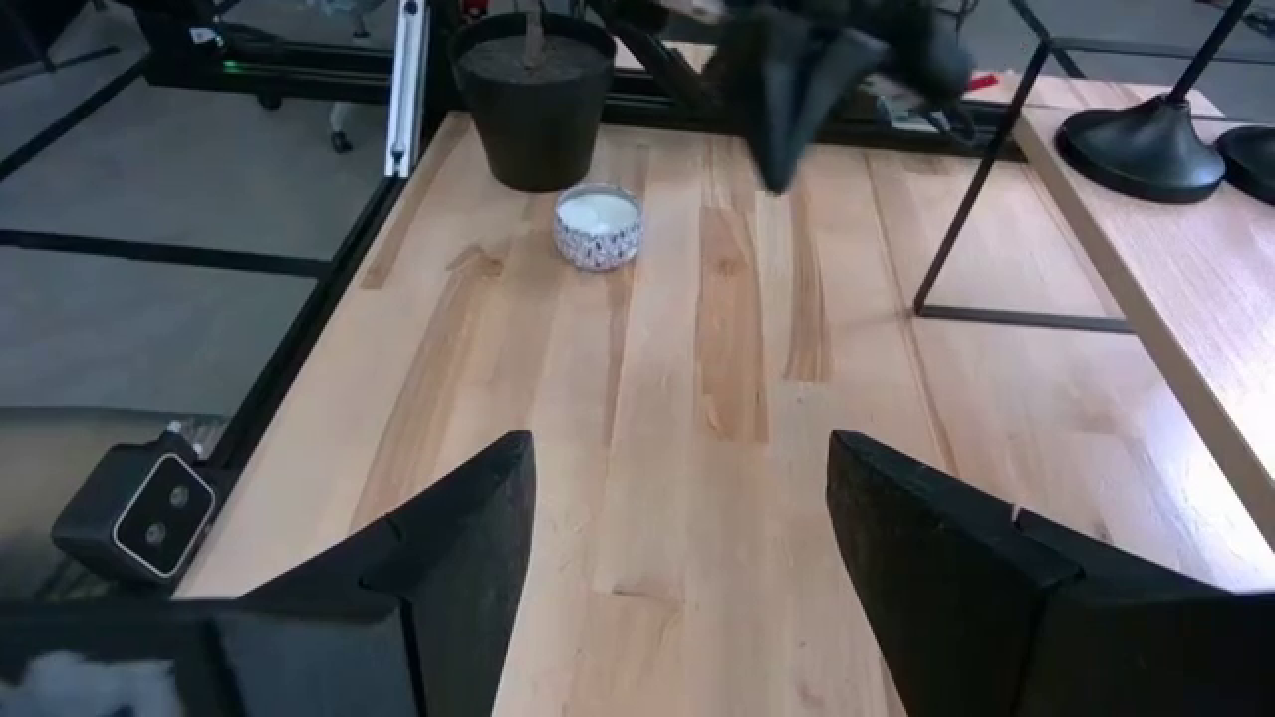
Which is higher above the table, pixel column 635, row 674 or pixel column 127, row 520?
pixel column 127, row 520
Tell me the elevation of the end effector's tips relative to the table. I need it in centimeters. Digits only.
20.5
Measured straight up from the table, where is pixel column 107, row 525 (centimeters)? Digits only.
5.5
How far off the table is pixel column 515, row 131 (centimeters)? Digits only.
5.5
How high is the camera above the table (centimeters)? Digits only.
29.8
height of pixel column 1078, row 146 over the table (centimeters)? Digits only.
15.1
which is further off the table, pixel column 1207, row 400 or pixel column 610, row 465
pixel column 1207, row 400
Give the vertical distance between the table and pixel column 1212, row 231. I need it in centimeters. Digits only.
14.5
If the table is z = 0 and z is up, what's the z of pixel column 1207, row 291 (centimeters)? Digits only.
14.5
